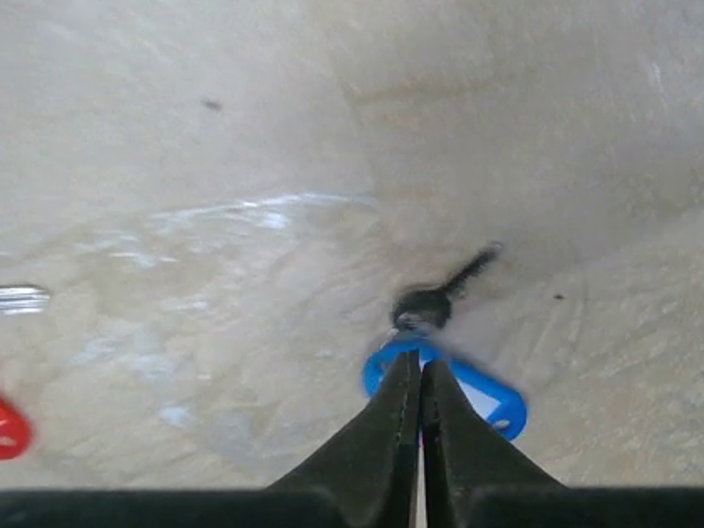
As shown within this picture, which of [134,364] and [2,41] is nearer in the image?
[2,41]

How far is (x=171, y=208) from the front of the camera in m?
0.150

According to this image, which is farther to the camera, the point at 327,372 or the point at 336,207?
the point at 327,372

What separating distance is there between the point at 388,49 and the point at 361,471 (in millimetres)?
82

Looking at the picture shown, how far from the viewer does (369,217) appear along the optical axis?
0.485ft

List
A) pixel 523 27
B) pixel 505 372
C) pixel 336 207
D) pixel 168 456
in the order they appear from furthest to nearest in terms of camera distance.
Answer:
pixel 168 456 > pixel 505 372 > pixel 336 207 > pixel 523 27

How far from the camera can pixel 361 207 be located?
0.147m

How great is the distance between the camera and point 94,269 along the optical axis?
0.160 m

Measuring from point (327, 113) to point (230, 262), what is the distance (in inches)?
1.68

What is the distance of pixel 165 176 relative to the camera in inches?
5.78

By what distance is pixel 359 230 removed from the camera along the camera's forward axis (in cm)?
15.0

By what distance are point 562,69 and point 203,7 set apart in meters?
0.069

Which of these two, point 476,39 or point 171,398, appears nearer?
point 476,39

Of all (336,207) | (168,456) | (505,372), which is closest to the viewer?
(336,207)

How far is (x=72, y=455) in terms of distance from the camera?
0.193 meters

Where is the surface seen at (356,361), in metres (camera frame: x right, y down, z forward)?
(0.001, 0.025, 0.169)

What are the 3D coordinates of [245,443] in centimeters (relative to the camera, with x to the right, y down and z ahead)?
(-3.0, 5.0, 18.6)

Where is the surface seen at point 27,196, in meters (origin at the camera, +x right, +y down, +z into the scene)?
(-0.070, -0.014, 0.152)

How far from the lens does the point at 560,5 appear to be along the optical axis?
12.2 centimetres

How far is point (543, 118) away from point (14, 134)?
0.356 feet

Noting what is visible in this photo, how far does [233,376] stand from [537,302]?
0.080 metres

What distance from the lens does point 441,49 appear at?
0.128 metres

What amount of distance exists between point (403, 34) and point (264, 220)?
5.0cm
